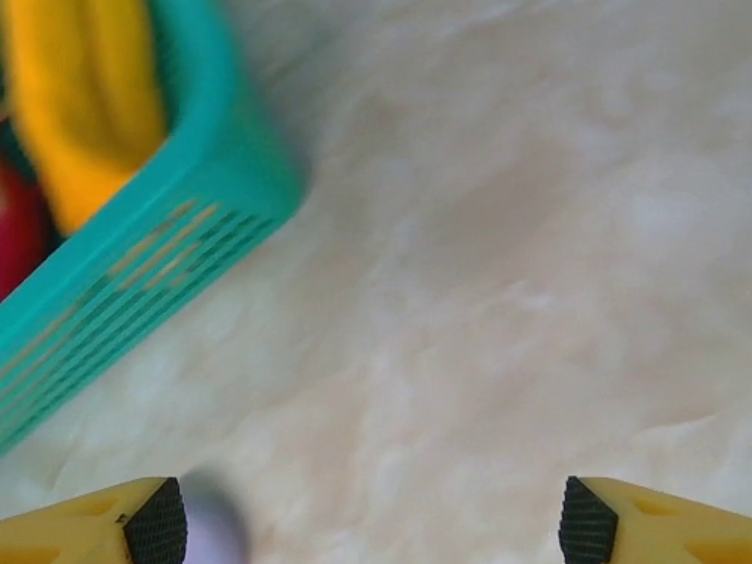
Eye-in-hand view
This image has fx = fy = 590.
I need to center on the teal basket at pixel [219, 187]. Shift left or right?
Left.
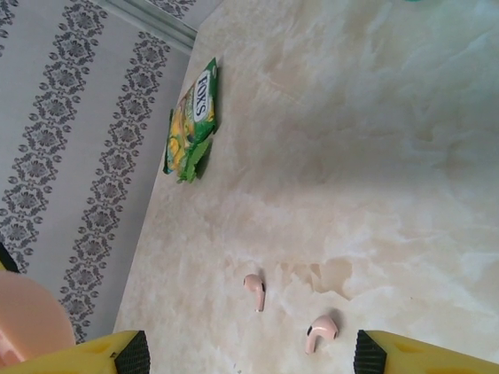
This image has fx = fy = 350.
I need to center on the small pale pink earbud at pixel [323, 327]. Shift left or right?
Right.
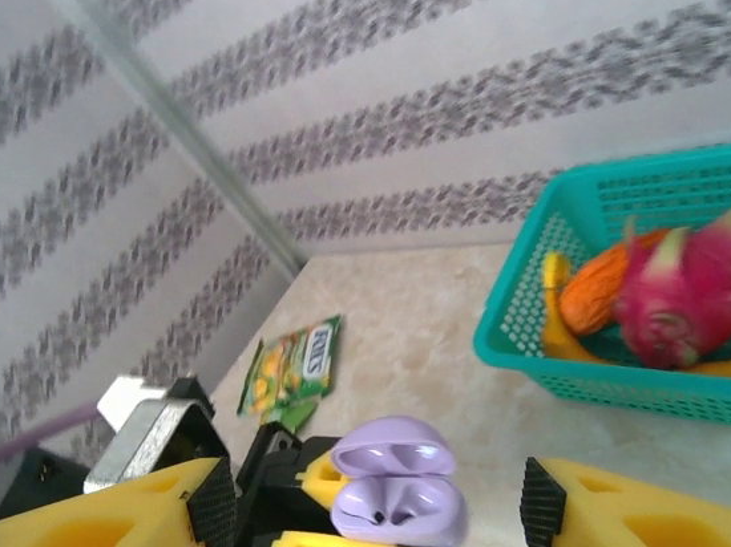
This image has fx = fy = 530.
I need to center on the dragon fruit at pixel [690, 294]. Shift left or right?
Right.
